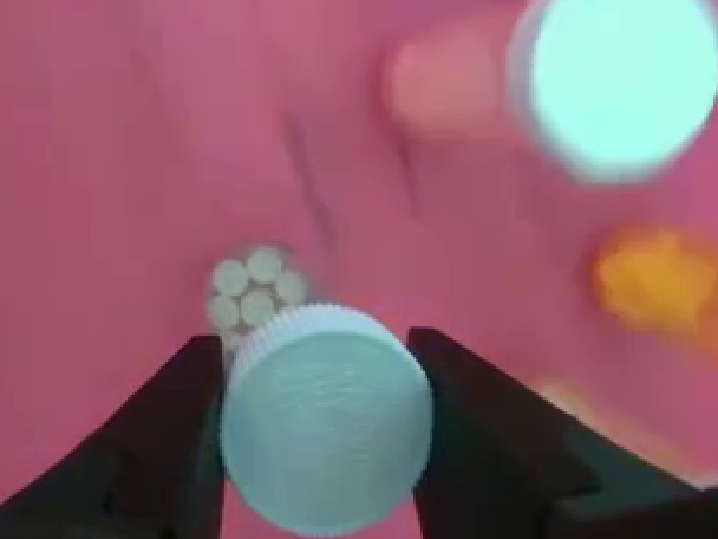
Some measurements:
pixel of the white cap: (617,60)
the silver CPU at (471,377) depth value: not in this picture
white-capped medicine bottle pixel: (327,424)
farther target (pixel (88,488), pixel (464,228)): pixel (464,228)
